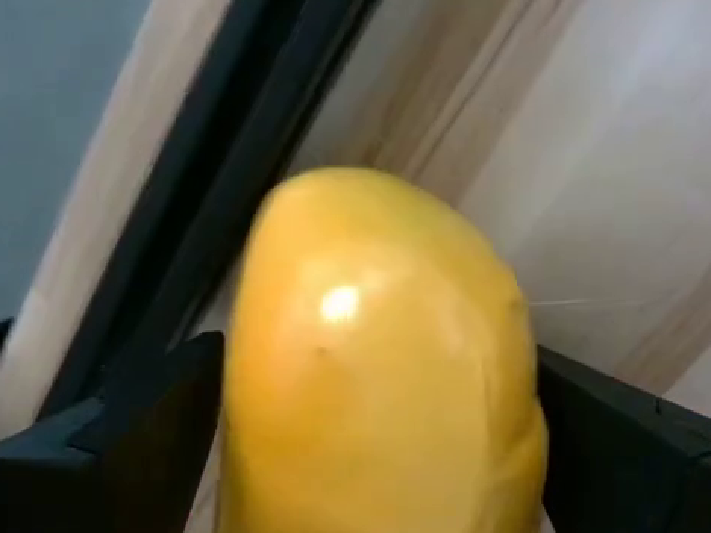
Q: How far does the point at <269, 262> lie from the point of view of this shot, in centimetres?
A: approximately 7.3 cm
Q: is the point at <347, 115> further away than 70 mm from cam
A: yes
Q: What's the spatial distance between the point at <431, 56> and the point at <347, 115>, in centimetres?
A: approximately 2.0 cm
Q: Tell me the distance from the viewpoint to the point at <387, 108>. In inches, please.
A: approximately 4.0 in
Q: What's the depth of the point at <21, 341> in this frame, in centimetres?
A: approximately 9.8 cm
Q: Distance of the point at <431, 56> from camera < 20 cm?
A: yes
